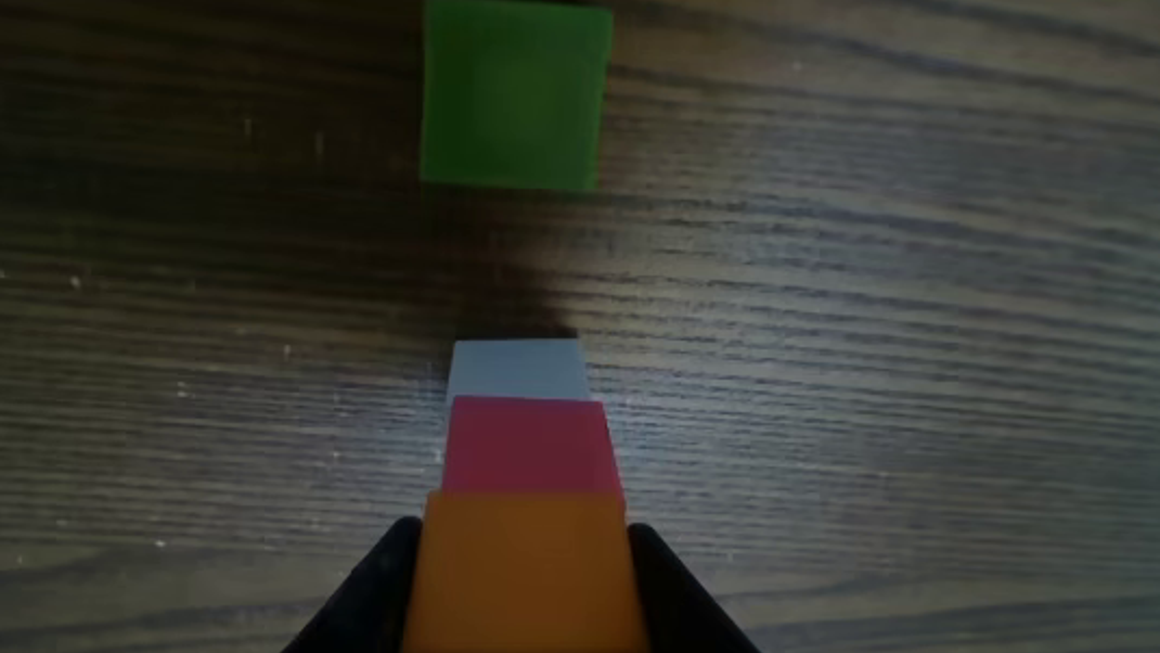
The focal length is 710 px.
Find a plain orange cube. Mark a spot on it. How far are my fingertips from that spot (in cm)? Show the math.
Where the fingertips would meet: pixel (528, 563), depth ≈ 9.6 cm
Plain orange cube: pixel (525, 612), depth ≈ 7.4 cm
Forward = object depth − fingertip depth = 7.4 − 9.6 = -2.2 cm
Right of the fingertips ≈ 0.0 cm
Down from the fingertips ≈ -0.3 cm
Distance = √(forward² + right² + down²) = √((-2.2)² + 0.0² + (-0.3)²) = 2.2 cm
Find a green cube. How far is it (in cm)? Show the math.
Position in the image: (514, 50)
Edges: (508, 187), (519, 1)
Span in pixels = √((519 − 508)² + (187 − 1)²) = 186 px
Real span ≈ 2.6 cm
Depth = focal length × real span / span in pixels = 710 × 2.6 / 186 = 9.9 cm
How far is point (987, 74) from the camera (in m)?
0.127
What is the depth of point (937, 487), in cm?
16.2
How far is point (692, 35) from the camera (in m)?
0.122
